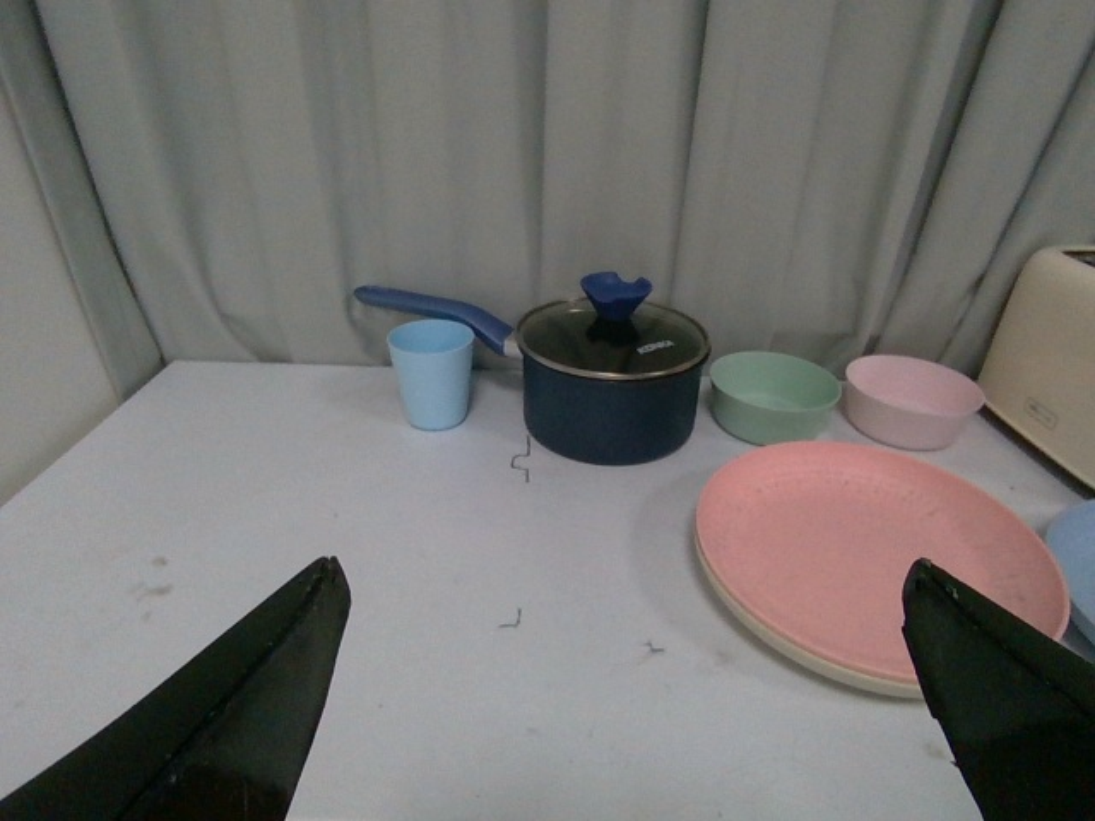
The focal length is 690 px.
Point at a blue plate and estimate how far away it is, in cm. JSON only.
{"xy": [1070, 537], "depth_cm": 48.1}
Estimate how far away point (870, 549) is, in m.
0.482
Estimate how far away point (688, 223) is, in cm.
61.6
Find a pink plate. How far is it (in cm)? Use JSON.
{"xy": [811, 529], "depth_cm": 50.0}
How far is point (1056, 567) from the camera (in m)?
0.422
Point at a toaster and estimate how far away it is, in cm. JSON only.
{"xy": [1035, 380], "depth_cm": 60.3}
